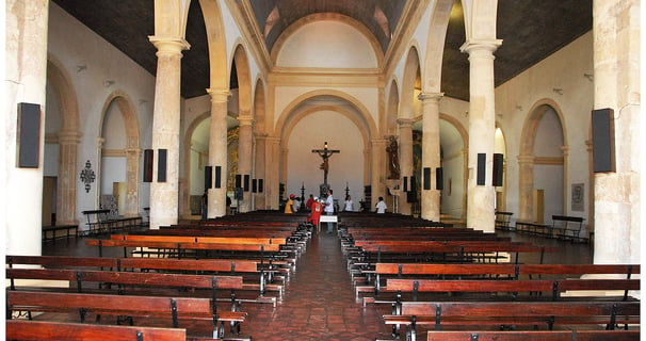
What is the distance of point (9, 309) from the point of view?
4.34 m

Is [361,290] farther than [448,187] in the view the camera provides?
No

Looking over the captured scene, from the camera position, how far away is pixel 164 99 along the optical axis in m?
10.9

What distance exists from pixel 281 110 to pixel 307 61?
9.96 feet

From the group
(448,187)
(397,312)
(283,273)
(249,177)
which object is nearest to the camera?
(397,312)

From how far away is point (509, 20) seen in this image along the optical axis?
53.6 ft

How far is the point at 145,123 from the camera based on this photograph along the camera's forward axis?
21.1m

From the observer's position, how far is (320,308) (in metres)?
6.44

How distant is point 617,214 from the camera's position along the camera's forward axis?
6129 mm

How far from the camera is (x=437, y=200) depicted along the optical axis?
16047 millimetres

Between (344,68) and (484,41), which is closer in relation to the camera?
(484,41)

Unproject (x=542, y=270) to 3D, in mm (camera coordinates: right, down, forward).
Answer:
(2343, 1066, 5535)

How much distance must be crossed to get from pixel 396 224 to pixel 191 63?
12403mm

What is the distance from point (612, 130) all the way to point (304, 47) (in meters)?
22.9

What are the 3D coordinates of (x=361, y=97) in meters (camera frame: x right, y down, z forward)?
(2.07, -3.89, 27.58)

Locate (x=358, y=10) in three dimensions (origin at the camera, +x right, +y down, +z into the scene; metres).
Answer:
(1.80, -8.09, 26.08)

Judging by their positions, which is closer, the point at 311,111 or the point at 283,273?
the point at 283,273

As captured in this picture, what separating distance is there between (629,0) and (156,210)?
916 cm

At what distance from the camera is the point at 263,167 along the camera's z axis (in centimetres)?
2694

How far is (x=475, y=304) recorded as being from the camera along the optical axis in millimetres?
3896

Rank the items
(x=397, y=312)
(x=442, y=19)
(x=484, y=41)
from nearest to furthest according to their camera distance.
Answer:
(x=397, y=312) → (x=484, y=41) → (x=442, y=19)

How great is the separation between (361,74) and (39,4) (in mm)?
22160

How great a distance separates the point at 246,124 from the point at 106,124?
547 centimetres
